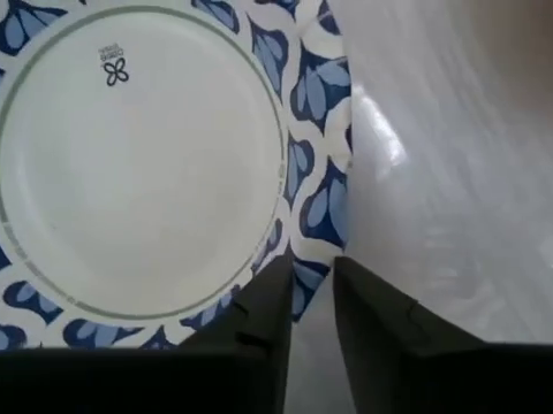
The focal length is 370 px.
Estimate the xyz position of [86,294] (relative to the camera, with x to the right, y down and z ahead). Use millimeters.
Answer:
(-84, 39, 164)

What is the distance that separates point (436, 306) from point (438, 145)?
0.212ft

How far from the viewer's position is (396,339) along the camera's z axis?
6.1cm

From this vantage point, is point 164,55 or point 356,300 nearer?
point 356,300

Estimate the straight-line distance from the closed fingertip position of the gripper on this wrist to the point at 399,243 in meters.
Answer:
0.06

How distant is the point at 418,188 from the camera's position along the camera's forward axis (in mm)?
152

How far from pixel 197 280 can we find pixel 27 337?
0.239 ft

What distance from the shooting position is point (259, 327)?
65 millimetres

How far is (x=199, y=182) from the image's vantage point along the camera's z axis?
0.16m

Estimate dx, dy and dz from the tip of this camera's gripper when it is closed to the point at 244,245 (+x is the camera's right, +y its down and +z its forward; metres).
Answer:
(-0.022, -0.003, 0.048)

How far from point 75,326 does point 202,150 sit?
9.2 centimetres

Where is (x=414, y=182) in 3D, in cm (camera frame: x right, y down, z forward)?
(5.6, -1.0, 15.3)

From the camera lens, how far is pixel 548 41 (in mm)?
147

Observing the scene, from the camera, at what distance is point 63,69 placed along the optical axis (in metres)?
0.16

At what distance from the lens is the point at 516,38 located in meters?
0.15

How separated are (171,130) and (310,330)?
10.3 centimetres

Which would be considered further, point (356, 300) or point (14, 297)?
point (14, 297)

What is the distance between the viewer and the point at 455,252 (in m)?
0.15

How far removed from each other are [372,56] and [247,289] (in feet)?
0.39

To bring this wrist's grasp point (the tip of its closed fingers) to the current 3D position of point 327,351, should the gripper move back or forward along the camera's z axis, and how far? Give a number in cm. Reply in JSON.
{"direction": "forward", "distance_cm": 4.6}

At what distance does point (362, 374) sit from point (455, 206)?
3.78 inches

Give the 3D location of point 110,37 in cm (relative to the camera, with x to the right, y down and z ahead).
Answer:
(-7.1, -7.2, 15.7)

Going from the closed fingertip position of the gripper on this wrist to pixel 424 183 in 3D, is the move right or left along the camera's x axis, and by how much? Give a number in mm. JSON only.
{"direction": "right", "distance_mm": 51}

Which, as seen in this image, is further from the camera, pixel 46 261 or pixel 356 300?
pixel 46 261

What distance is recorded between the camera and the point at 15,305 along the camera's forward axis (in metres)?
0.16
